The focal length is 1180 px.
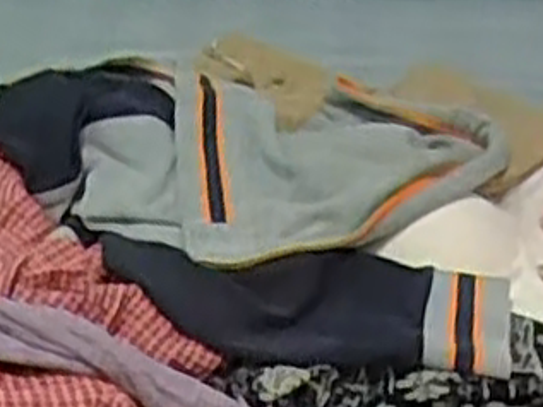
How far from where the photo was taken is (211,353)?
0.812m

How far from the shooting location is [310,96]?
42.73 inches

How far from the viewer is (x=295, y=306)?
83.8 centimetres

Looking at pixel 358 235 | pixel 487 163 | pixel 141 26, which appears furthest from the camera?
pixel 141 26

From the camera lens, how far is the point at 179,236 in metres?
0.886

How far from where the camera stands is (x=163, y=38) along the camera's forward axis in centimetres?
137.5

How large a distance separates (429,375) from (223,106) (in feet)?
1.102

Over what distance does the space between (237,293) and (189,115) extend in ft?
0.655

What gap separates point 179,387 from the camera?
2.397 feet

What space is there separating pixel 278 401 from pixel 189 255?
132 mm

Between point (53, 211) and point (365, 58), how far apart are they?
1.661ft

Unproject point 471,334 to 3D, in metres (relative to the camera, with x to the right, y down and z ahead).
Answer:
(0.137, 0.090, 0.818)

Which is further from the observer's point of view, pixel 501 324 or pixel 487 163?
pixel 487 163

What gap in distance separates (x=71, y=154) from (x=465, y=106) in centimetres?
33.4

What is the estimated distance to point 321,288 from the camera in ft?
2.757

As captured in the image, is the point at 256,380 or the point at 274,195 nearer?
the point at 256,380

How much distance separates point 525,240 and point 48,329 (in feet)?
1.326

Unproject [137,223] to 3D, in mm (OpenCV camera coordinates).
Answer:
(-102, 15, 898)

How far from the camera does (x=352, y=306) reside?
81.9 cm

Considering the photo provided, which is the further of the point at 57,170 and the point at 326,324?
the point at 57,170

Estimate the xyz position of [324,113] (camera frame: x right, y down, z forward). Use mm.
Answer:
(47, -80, 1049)

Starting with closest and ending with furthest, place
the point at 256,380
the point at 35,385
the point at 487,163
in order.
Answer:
the point at 35,385 → the point at 256,380 → the point at 487,163

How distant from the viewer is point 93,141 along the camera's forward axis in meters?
0.960
